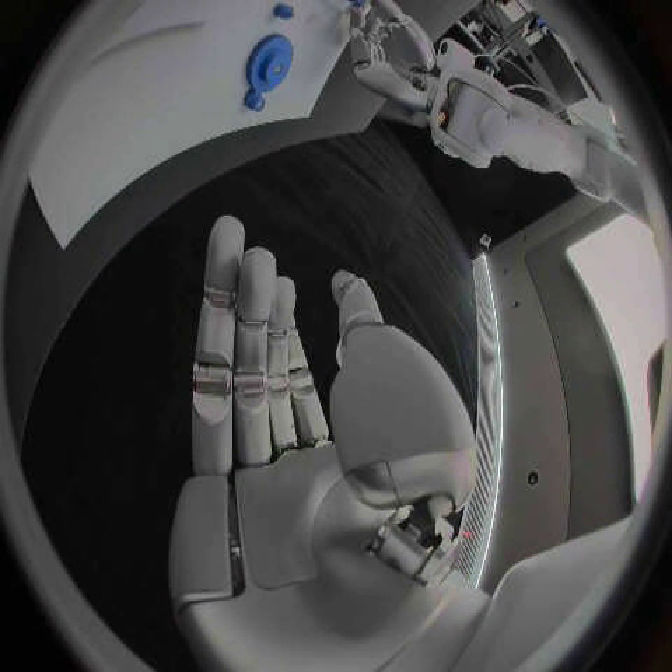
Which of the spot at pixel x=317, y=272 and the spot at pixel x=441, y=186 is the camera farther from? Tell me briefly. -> The spot at pixel x=441, y=186 is deeper.
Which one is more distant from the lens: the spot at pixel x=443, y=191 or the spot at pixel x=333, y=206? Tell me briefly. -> The spot at pixel x=443, y=191, I'd say.
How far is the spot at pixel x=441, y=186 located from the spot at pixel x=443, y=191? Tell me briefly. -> They're about 6 cm apart.
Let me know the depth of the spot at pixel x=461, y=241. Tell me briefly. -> 237 cm or so.
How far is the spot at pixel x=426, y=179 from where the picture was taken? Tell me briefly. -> Its depth is about 209 cm.
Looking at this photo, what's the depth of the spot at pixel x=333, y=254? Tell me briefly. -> Close to 83 cm.
